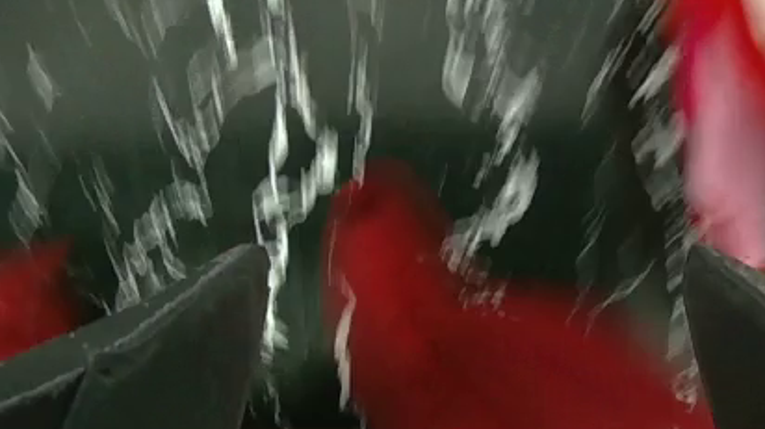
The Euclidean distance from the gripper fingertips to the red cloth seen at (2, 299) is 33.2 centimetres.
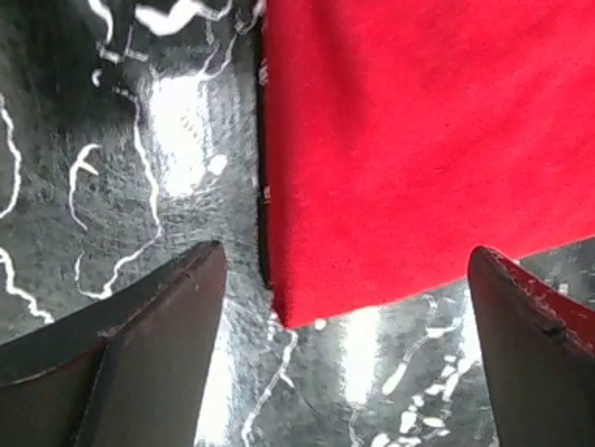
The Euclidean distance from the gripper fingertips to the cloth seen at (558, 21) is 11.6 centimetres.
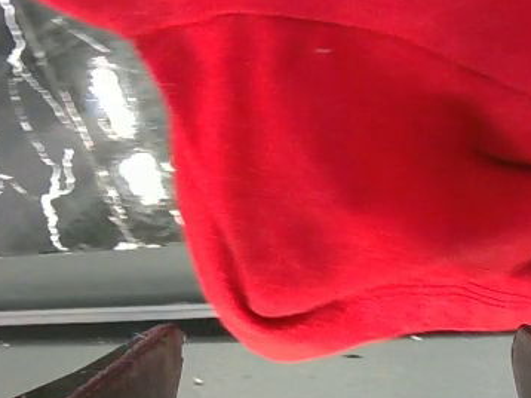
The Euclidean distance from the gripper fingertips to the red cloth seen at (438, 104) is 6.3 centimetres.
